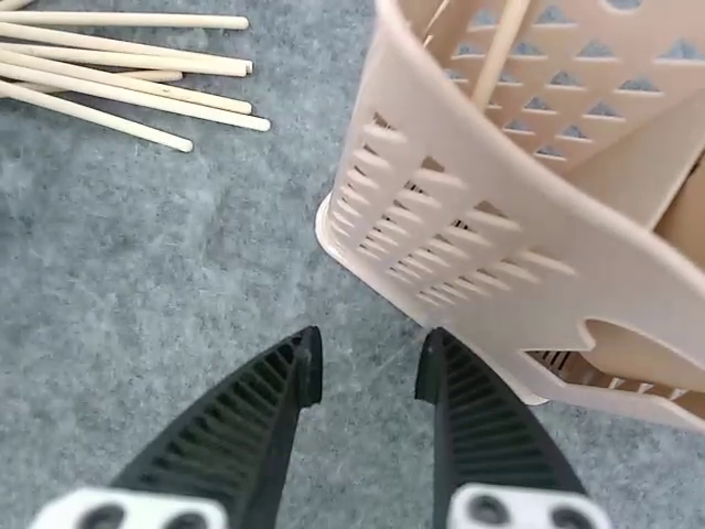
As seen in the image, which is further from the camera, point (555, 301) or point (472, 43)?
point (472, 43)

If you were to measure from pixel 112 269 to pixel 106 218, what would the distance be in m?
0.023

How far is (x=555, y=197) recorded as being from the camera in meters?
0.085

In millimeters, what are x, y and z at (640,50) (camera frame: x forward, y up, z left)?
(136, 58, -80)

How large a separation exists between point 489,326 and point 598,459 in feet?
0.360

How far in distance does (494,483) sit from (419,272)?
0.104m

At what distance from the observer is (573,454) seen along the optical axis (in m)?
0.234

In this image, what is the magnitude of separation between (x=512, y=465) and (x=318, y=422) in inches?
5.73

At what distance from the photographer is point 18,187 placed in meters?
0.221

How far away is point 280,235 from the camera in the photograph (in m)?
0.234

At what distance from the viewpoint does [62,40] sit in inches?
9.08

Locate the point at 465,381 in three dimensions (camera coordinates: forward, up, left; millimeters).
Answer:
(111, -26, -26)

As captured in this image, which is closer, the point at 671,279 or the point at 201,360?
the point at 671,279

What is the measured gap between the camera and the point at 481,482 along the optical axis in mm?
83

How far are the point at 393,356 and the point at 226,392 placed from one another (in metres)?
0.136

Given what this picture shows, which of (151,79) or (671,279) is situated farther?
(151,79)

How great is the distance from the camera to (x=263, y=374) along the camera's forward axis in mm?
116

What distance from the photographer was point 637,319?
10.4 centimetres

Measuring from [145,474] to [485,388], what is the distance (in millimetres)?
68

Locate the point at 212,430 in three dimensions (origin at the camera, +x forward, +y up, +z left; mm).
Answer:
(95, -32, 26)

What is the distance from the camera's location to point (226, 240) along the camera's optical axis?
0.230 m

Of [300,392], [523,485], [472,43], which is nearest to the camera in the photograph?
[523,485]

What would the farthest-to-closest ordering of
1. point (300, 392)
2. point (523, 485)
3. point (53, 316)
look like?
point (53, 316)
point (300, 392)
point (523, 485)
